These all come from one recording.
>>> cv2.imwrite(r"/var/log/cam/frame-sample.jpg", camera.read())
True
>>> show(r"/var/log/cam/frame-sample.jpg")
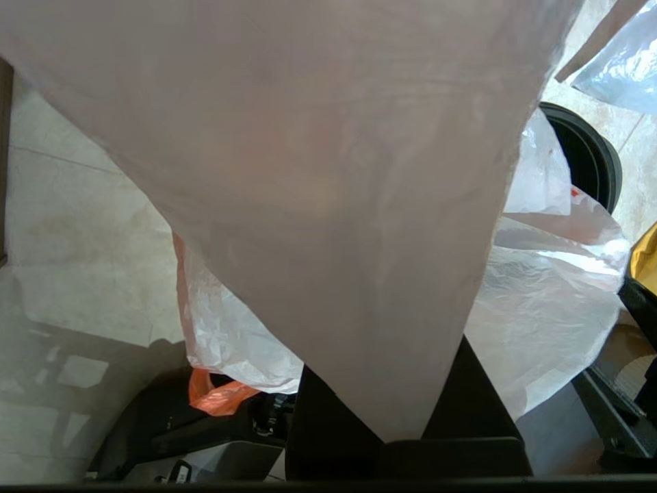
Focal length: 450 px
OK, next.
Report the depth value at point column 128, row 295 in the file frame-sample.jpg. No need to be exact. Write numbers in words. twenty-eight inches
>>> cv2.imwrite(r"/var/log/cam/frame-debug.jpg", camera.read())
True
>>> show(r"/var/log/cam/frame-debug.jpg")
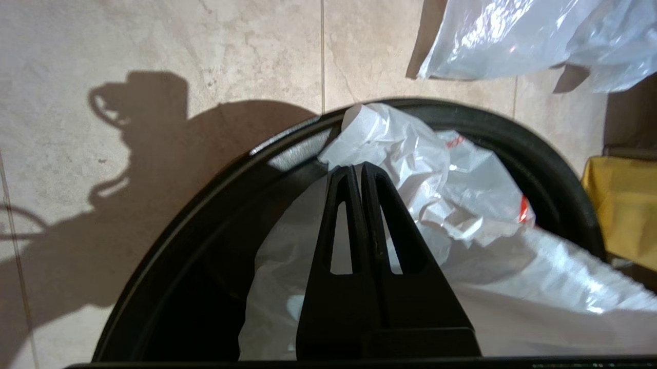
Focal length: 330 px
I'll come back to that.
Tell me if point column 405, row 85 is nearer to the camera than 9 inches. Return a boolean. false
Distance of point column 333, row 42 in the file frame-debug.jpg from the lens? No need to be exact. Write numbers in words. fourteen inches
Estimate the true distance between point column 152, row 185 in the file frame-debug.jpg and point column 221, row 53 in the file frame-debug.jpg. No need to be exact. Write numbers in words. six inches
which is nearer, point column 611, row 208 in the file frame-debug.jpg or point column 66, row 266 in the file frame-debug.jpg point column 66, row 266 in the file frame-debug.jpg
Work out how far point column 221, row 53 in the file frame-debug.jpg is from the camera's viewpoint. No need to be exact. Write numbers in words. thirteen inches
